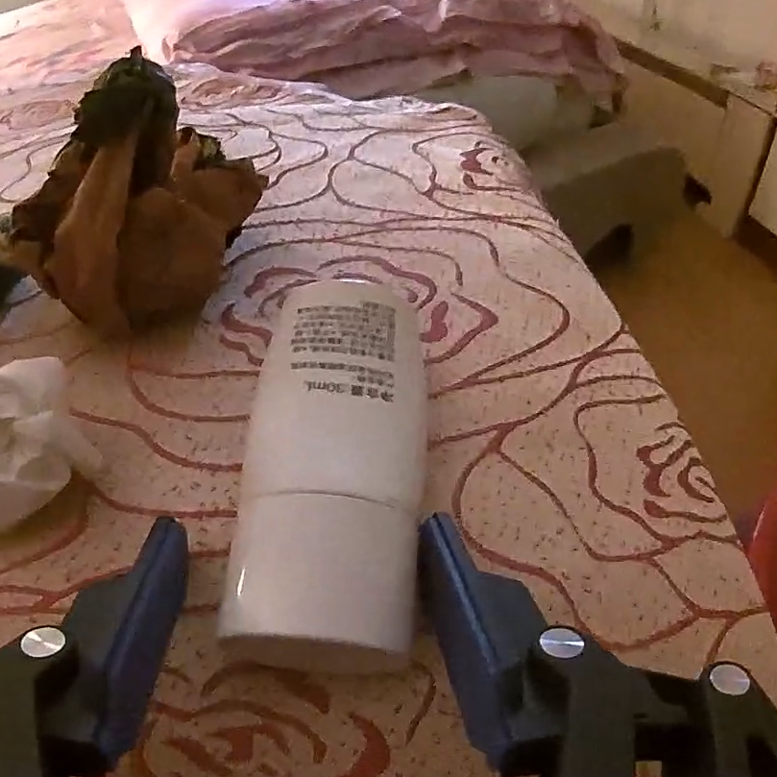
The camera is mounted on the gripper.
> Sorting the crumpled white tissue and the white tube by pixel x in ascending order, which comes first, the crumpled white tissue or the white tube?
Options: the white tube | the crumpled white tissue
the crumpled white tissue
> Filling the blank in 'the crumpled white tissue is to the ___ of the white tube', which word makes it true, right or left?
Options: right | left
left
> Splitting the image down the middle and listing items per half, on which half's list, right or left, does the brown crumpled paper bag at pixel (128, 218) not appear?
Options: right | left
right
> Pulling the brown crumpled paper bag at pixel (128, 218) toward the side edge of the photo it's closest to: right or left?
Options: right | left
left
